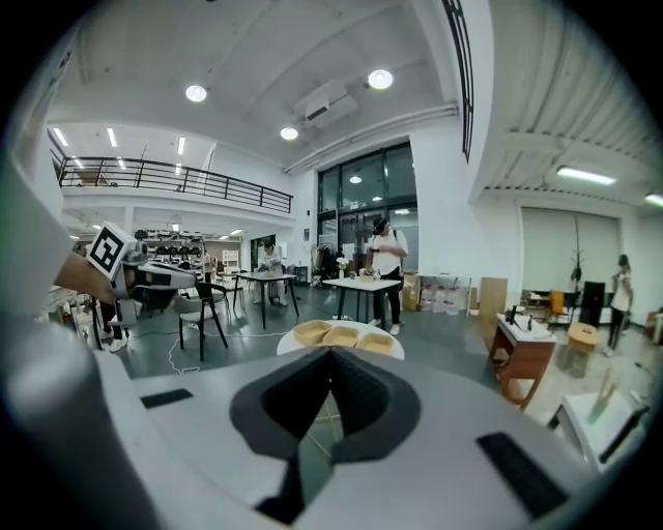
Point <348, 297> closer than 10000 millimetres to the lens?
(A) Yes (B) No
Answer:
A
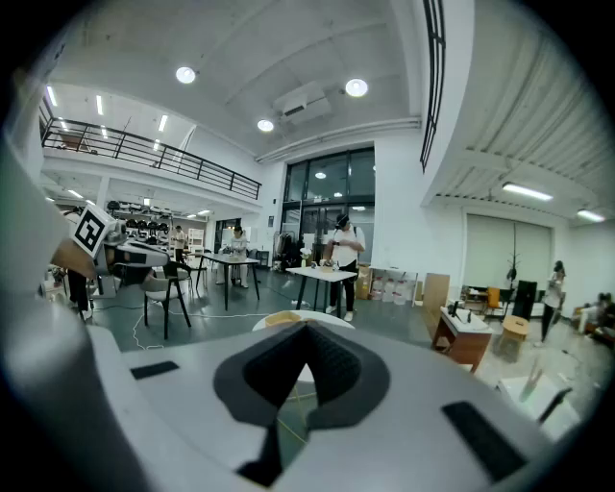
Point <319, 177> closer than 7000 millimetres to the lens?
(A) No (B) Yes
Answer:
B
